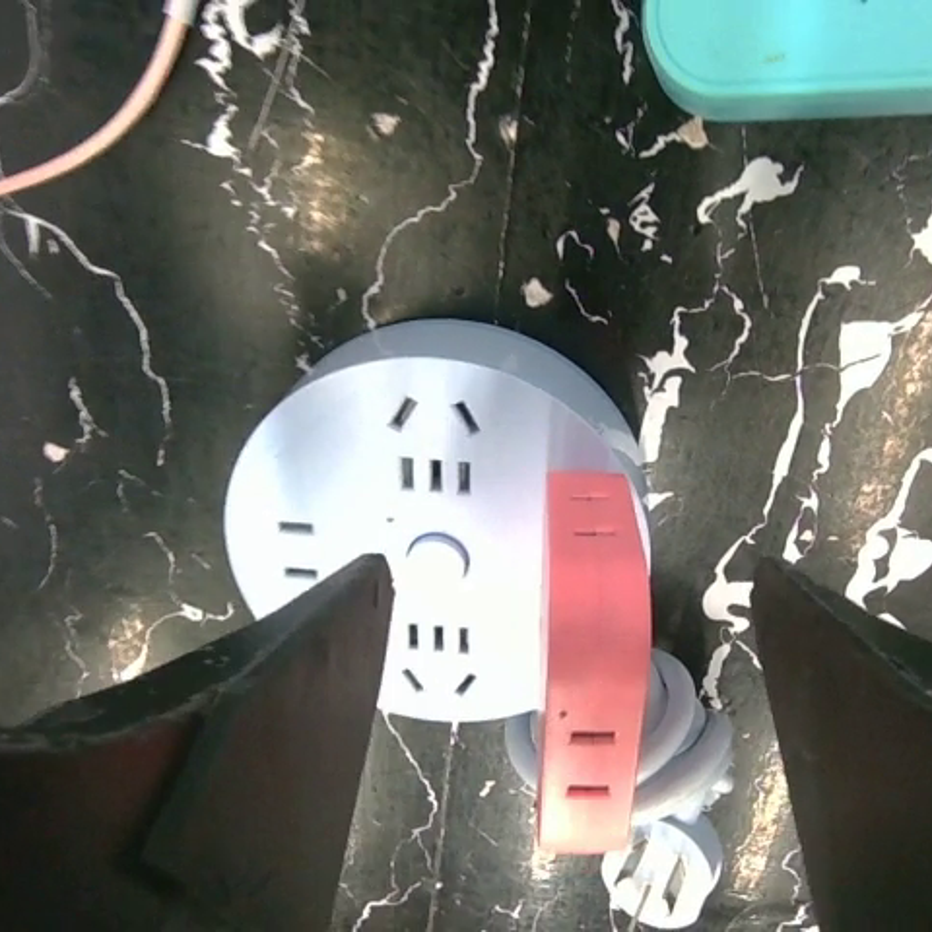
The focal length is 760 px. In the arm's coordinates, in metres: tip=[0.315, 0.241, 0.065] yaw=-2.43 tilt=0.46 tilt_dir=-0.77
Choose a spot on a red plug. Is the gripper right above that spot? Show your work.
Red plug: at (591, 663)
Where the gripper would land: (571, 573)
Gap right in the image ≈ 0.005 m
Gap up in the image ≈ 0.002 m
Image right, in the arm's axes = (cos(yaw), sin(yaw)) = (cos(-2.43), sin(-2.43)) = (-0.757, -0.653)
Image up, in the arm's axes = (-sin(yaw), cos(yaw)) = (0.653, -0.757)
Move = gap right × image right + gap up × image up = 0.005 × (-0.757, -0.653) + 0.002 × (0.653, -0.757) = (-0.002, -0.005) m
New position = tip + move = (0.315, 0.241) + (-0.002, -0.005) = (0.313, 0.236) m
Distance to move = √((-0.002)² + (-0.005)²) = 0.005 m
Lined up (within 0.02 m)? 0.005 < 0.02, so yes
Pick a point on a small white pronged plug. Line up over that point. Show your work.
Small white pronged plug: at (661, 884)
Where the gripper would land: (571, 573)
Gap right in the image ≈ 0.023 m
Gap up in the image ≈ -0.129 m
Image right, in the arm's axes = (cos(yaw), sin(yaw)) = (cos(-2.43), sin(-2.43)) = (-0.757, -0.653)
Image up, in the arm's axes = (-sin(yaw), cos(yaw)) = (0.653, -0.757)
Move = gap right × image right + gap up × image up = 0.023 × (-0.757, -0.653) + (-0.129) × (0.653, -0.757) = (-0.102, 0.083) m
New position = tip + move = (0.315, 0.241) + (-0.102, 0.083) = (0.213, 0.324) m
Distance to move = √((-0.102)² + 0.083²) = 0.132 m
Lined up to begin with (within 0.02 m)? 0.132 ≥ 0.02, so no
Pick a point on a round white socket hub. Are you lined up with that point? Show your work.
Round white socket hub: at (350, 505)
Where the gripper would land: (571, 573)
Gap right in the image ≈ -0.051 m
Gap up in the image ≈ 0.002 m
Image right, in the arm's axes = (cos(yaw), sin(yaw)) = (cos(-2.43), sin(-2.43)) = (-0.757, -0.653)
Image up, in the arm's axes = (-sin(yaw), cos(yaw)) = (0.653, -0.757)
Move = gap right × image right + gap up × image up = -0.051 × (-0.757, -0.653) + 0.002 × (0.653, -0.757) = (0.040, 0.032) m
New position = tip + move = (0.315, 0.241) + (0.040, 0.032) = (0.355, 0.273) m
Distance to move = √(0.040² + 0.032²) = 0.051 m
Lined up (within 0.02 m)? 0.051 ≥ 0.02, so no
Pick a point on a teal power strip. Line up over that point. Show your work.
Teal power strip: at (923, 47)
Where the gripper would land: (571, 573)
Gap right in the image ≈ 0.059 m
Gap up in the image ≈ 0.091 m
Image right, in the arm's axes = (cos(yaw), sin(yaw)) = (cos(-2.43), sin(-2.43)) = (-0.757, -0.653)
Image up, in the arm's axes = (-sin(yaw), cos(yaw)) = (0.653, -0.757)
Move = gap right × image right + gap up × image up = 0.059 × (-0.757, -0.653) + 0.091 × (0.653, -0.757) = (0.015, -0.107) m
New position = tip + move = (0.315, 0.241) + (0.015, -0.107) = (0.330, 0.134) m
Distance to move = √(0.015² + (-0.107)²) = 0.108 m
Lined up to begin with (within 0.02 m)? 0.108 ≥ 0.02, so no
